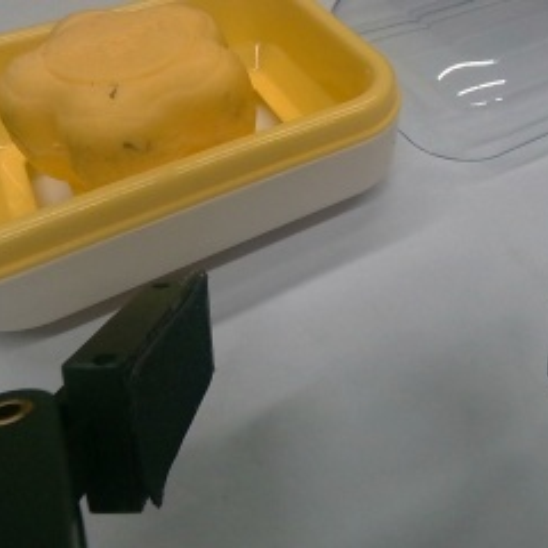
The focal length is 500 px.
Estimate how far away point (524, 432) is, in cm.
11.2
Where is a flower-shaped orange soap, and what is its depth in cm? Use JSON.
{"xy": [124, 85], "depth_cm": 11.6}
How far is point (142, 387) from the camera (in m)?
0.066
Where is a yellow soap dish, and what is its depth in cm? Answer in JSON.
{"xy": [133, 199], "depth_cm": 11.0}
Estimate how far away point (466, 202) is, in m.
0.157
